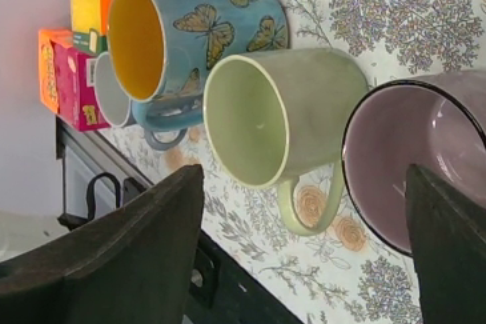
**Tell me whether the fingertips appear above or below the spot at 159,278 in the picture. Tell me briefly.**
In the picture, the fingertips are above the spot at 159,278.

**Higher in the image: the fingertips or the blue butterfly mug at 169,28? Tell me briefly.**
The blue butterfly mug at 169,28 is higher in the image.

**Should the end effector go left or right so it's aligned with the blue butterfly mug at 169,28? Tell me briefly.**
The blue butterfly mug at 169,28? left.

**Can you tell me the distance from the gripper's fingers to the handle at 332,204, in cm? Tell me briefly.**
It measures 21.5 cm.

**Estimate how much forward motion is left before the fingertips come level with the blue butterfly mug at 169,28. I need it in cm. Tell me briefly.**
17.7 cm forward.

